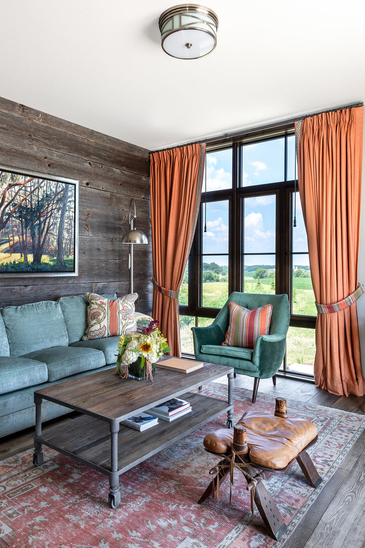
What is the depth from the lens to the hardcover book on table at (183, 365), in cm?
272.7
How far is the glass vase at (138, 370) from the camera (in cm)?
243.8
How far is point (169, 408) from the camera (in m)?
2.463
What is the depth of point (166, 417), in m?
2.395
